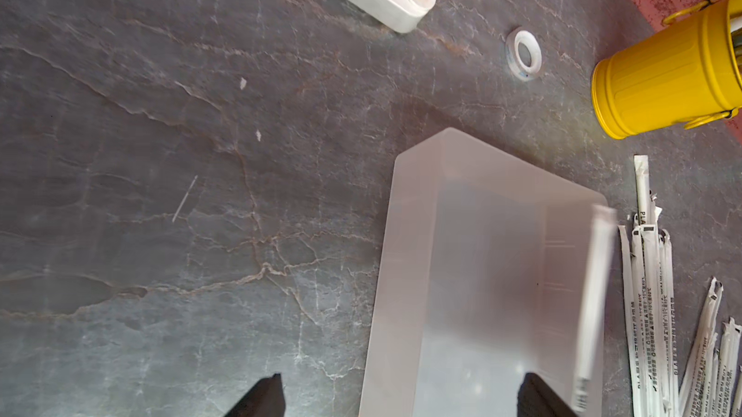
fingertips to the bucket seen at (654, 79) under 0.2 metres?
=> No
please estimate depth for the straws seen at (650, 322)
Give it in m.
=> Approx. 0.382 metres
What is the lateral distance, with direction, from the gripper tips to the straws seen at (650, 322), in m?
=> 0.310 metres right
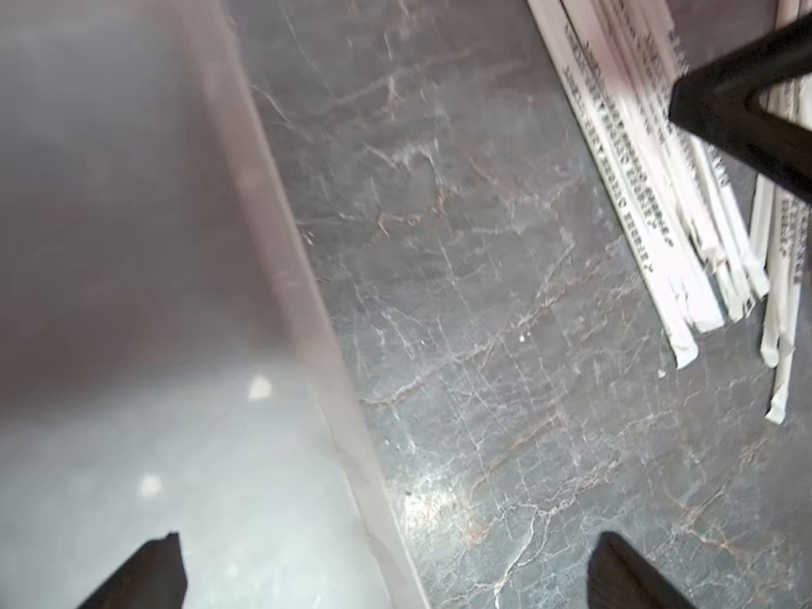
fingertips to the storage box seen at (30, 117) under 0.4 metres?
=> Yes
